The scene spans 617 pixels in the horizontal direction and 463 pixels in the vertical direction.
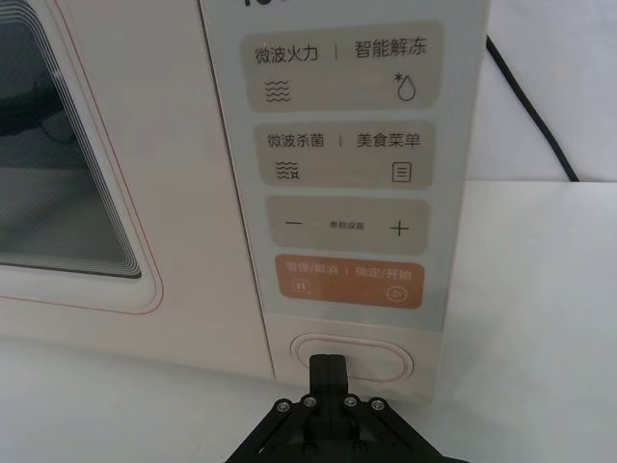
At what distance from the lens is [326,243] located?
14.6 cm

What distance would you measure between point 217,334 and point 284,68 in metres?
0.134

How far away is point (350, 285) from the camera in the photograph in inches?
6.07

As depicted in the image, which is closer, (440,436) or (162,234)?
(162,234)

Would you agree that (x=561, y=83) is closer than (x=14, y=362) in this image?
No

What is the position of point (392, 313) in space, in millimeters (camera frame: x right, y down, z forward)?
(34, 31, 157)

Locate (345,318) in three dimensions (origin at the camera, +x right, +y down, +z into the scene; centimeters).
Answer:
(1.5, 3.5, 16.5)

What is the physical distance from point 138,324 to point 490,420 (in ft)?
0.631

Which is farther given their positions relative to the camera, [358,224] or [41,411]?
[41,411]

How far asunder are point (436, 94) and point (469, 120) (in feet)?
0.041

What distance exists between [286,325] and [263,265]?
3.5 cm

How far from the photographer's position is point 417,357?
0.168 metres

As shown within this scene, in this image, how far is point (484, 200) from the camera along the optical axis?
0.388 metres

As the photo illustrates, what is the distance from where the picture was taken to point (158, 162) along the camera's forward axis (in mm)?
145

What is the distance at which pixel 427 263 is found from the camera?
140 mm

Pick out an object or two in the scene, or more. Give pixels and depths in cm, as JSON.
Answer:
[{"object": "orange key", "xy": [349, 282], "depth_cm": 15.3}]

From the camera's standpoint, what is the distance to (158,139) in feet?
0.458

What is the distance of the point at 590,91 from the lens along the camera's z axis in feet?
1.155
